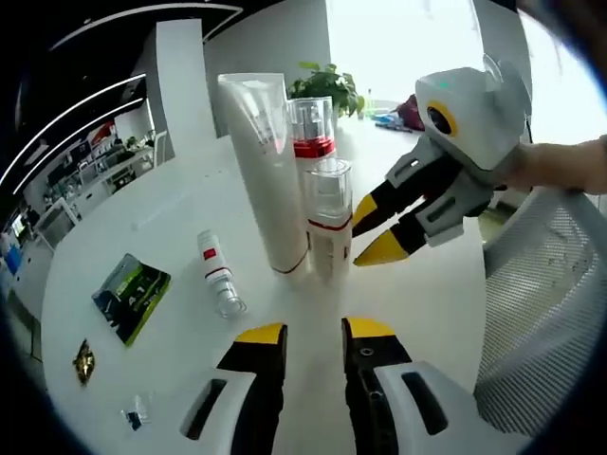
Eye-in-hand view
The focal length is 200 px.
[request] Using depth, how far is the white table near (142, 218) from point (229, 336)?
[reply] 387 mm.
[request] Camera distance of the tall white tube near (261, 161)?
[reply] 113 mm.
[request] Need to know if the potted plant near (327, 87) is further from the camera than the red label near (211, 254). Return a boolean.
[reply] True
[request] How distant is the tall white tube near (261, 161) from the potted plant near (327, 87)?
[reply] 854 mm.
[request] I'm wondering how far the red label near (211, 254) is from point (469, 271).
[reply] 305 mm.
